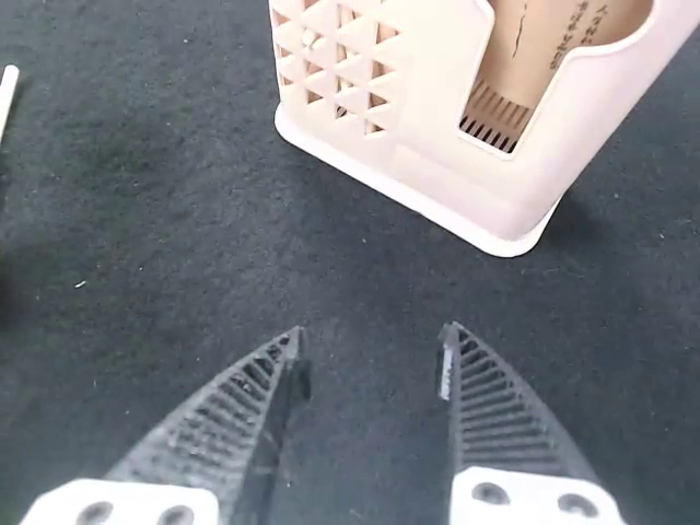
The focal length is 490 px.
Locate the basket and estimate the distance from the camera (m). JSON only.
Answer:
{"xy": [416, 121], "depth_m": 0.195}

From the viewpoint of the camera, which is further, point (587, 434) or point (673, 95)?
point (673, 95)

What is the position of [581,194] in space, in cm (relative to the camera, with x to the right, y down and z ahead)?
(10.6, -3.3, 23.9)

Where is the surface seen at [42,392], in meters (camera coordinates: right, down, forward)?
(-0.116, 0.047, 0.178)

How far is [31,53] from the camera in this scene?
24.0 centimetres

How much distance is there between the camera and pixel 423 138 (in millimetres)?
200

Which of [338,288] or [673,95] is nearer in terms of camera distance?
[338,288]

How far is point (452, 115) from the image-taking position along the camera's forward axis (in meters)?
0.18

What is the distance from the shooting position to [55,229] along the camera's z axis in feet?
0.67

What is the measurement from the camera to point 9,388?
178 mm

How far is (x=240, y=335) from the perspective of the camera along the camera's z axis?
7.72 inches

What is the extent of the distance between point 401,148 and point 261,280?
8.2 cm

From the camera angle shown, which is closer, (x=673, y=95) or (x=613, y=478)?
(x=613, y=478)

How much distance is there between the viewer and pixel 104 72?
0.24m

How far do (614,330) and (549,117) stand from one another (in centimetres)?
10.2

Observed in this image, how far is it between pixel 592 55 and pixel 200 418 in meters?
0.13

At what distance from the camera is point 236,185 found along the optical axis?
0.735 ft

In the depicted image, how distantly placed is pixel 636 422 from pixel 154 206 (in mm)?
216
